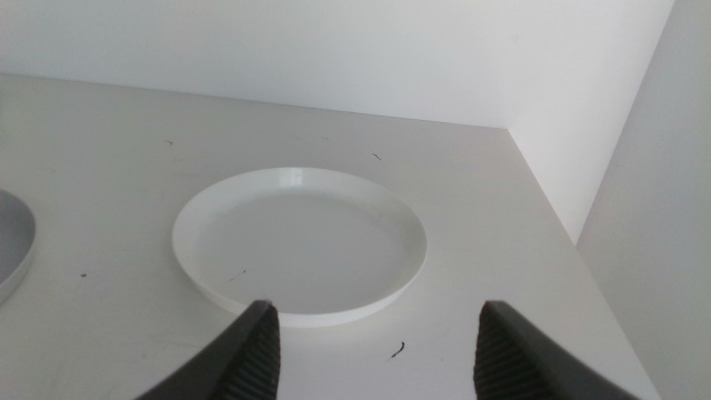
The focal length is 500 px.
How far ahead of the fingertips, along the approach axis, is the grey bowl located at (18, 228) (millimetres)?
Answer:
235
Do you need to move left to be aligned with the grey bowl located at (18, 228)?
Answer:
Yes
